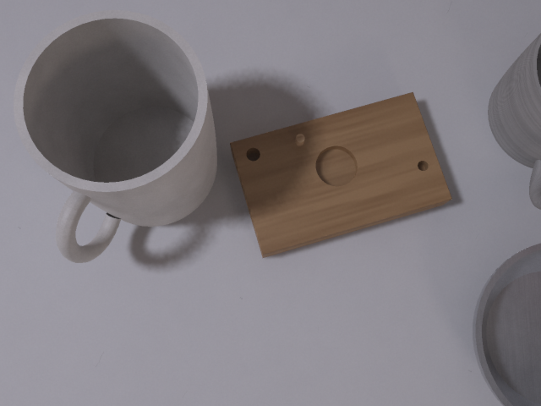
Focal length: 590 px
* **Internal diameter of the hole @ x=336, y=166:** 2.8cm
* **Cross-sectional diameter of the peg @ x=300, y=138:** 0.6cm
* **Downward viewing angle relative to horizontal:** 78 deg
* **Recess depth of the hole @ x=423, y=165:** 0.8cm
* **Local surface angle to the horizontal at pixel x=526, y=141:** 88 deg
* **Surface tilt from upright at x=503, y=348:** 90 deg
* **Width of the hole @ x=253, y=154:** 0.9cm
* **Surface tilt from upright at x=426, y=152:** 90 deg
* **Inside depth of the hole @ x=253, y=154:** 1.2cm
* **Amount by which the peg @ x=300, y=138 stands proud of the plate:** 0.8cm
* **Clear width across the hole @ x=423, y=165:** 0.7cm
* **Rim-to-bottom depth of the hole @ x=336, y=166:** 0.7cm
